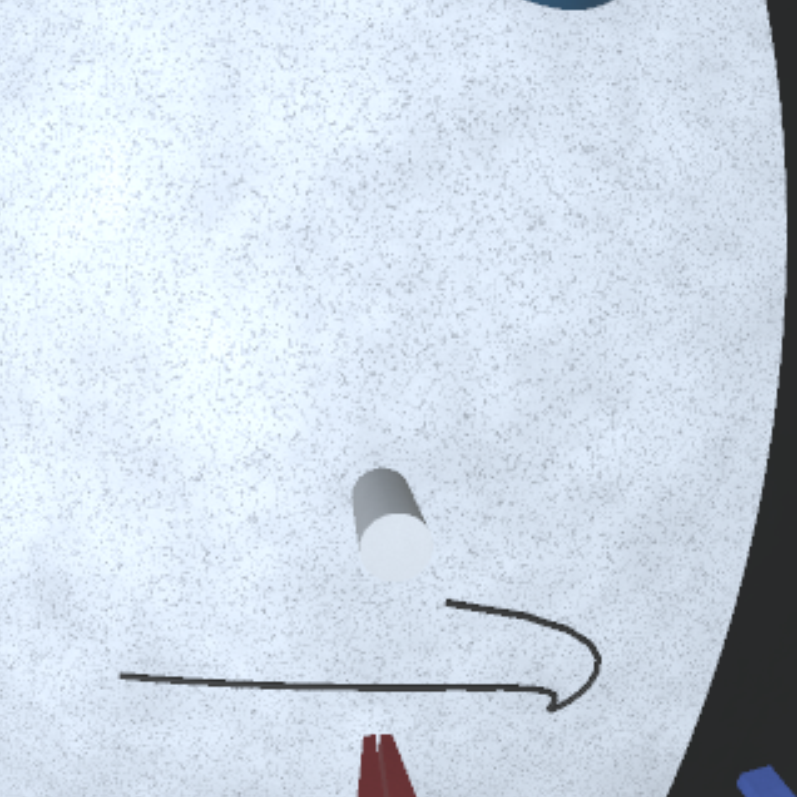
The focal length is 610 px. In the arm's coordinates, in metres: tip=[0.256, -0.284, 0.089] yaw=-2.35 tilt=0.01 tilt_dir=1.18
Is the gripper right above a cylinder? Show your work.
Cylinder: at (389, 527)
Spot straight below the gripper: (347, 506)
Error right in the image ≈ 0.012 m
Error up in the image ≈ 0.012 m (as if seen from straight overhead; perspective puts the point's pixel below the landing spot)
Image right, in the arm's axes = (cos(yaw), sin(yaw)) = (cos(-2.35), sin(-2.35)) = (-0.703, -0.711)
Image up, in the arm's axes = (-sin(yaw), cos(yaw)) = (0.711, -0.703)
Move = error right × image right + error up × image up = 0.012 × (-0.703, -0.711) + 0.012 × (0.711, -0.703) = (0.000, -0.017) m
Target = tip + move = (0.256, -0.284) + (0.000, -0.017) = (0.256, -0.301) m
Length of the move = √(0.000² + (-0.017)²) = 0.017 m
Lined up (within 0.02 m)? 0.017 < 0.02, so yes
